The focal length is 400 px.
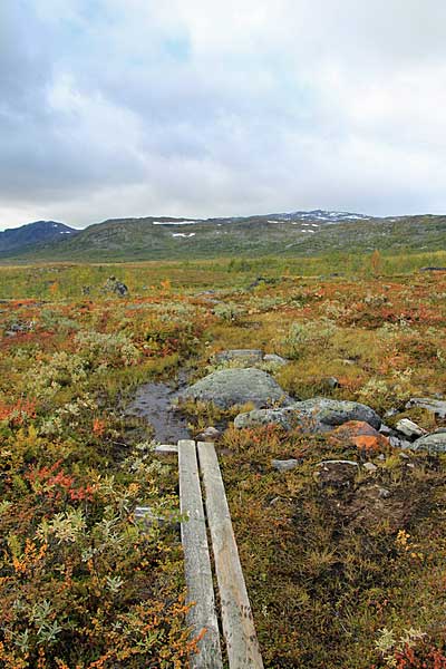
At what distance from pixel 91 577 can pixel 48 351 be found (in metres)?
11.7

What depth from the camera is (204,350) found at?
15672 mm

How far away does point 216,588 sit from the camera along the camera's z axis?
4.46 meters

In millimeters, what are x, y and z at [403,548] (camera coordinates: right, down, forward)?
(2273, 2695, 5004)

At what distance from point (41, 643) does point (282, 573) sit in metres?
2.62

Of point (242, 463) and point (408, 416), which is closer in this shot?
point (242, 463)

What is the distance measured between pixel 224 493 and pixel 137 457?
211 cm

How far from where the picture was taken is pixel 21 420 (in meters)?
8.09

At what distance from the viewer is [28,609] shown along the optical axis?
3.87 m

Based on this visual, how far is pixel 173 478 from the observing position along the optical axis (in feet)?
21.9

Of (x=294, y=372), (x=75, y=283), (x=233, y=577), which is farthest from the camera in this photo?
(x=75, y=283)

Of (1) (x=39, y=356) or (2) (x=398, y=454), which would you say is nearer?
(2) (x=398, y=454)

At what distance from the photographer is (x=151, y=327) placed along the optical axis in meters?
16.8

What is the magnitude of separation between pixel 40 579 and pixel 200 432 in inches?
183

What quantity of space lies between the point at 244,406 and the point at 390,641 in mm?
6033

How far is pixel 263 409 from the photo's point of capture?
30.0 feet

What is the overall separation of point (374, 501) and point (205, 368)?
7.76 m

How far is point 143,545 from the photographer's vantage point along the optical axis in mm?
5000

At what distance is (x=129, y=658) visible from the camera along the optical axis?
3.65 metres

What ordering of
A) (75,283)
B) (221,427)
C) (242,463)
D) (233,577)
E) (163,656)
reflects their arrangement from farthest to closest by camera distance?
1. (75,283)
2. (221,427)
3. (242,463)
4. (233,577)
5. (163,656)

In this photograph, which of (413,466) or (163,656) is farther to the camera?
(413,466)

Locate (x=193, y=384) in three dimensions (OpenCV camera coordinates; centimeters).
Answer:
(-89, 149, 1191)

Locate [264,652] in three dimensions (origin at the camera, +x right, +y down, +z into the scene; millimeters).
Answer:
(401, 3052, 3801)
